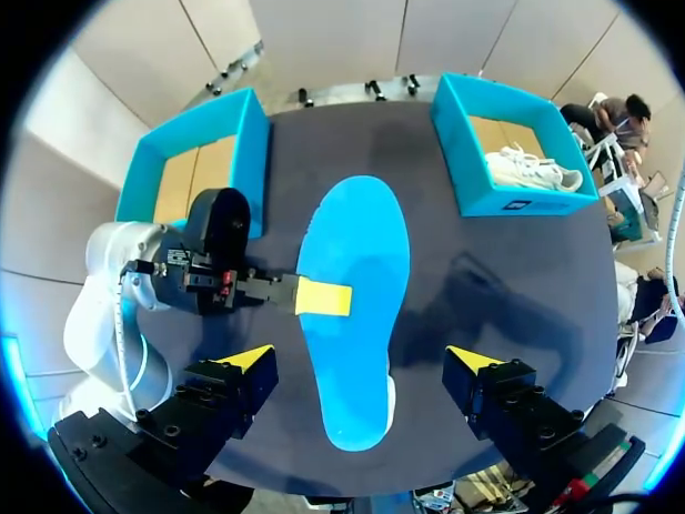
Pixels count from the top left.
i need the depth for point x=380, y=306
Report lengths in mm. 172 millimeters
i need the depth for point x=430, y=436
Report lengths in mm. 360 millimeters
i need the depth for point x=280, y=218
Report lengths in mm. 461 millimeters
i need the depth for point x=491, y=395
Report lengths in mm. 57 millimeters
